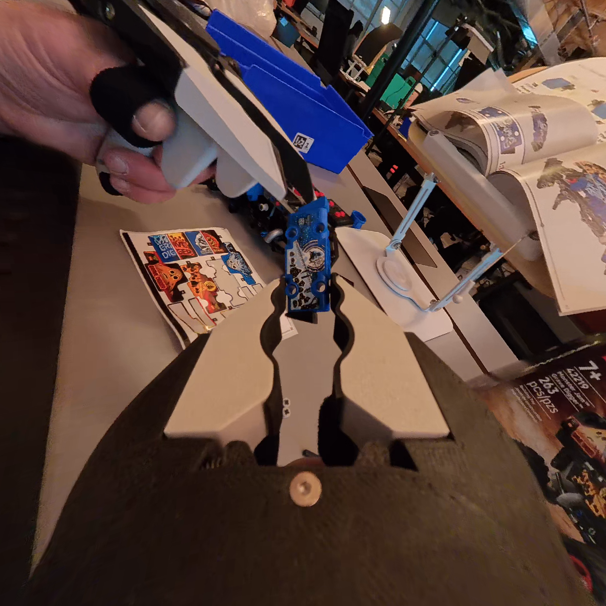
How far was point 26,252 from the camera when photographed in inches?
6.62

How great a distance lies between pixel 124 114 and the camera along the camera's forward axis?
0.134 metres

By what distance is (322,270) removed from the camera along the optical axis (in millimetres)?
137

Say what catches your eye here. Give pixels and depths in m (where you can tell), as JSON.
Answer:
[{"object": "white stand", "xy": [403, 283], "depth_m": 0.426}, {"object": "blue printed panel", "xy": [308, 262], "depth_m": 0.139}, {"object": "open instruction book", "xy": [540, 159]}, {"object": "sticker sheet", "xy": [197, 262], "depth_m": 0.253}, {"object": "blue bin", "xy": [300, 108], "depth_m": 0.447}]

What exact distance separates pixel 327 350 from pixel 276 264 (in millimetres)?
118

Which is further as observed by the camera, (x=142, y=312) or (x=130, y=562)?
(x=142, y=312)

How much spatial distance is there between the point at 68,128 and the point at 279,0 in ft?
17.735

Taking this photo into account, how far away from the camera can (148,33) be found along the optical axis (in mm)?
113

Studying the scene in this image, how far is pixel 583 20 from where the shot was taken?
4.397 meters

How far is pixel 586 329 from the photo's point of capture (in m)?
1.003

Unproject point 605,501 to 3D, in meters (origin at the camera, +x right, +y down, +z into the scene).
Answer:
(0.225, 0.147, 0.191)

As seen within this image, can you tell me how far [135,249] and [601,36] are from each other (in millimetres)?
7820

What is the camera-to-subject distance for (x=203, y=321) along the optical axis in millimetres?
218

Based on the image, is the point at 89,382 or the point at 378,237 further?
the point at 378,237

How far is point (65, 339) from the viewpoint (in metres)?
0.167

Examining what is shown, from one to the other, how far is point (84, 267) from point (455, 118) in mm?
444

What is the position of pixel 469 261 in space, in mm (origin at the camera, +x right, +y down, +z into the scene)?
(1649, -412, 2584)

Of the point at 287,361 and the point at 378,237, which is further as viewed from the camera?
the point at 378,237
